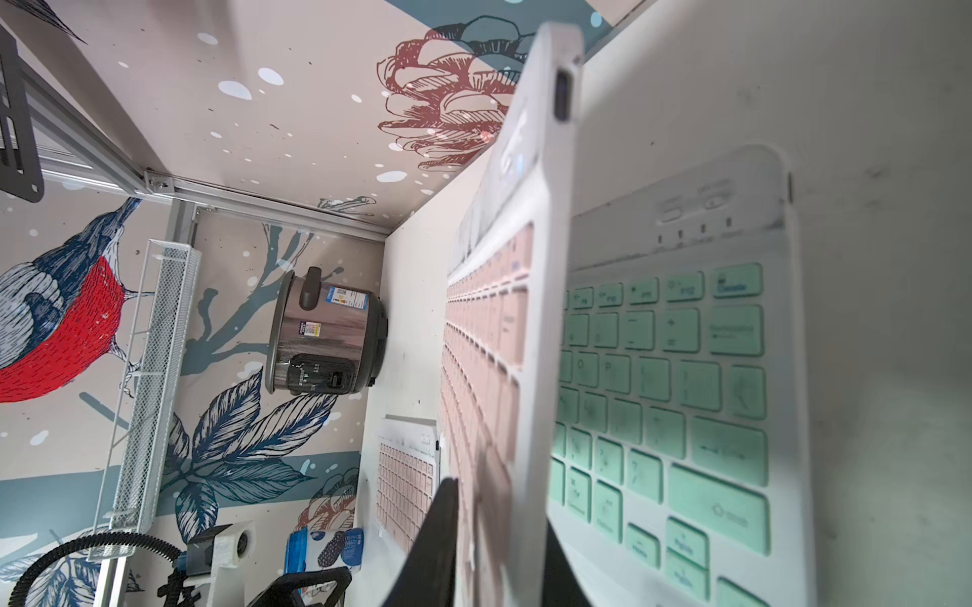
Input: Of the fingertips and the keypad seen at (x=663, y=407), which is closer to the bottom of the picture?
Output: The fingertips.
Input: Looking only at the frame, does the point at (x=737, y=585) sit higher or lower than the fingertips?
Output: Lower.
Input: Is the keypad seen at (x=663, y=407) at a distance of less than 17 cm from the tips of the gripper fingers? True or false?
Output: True.
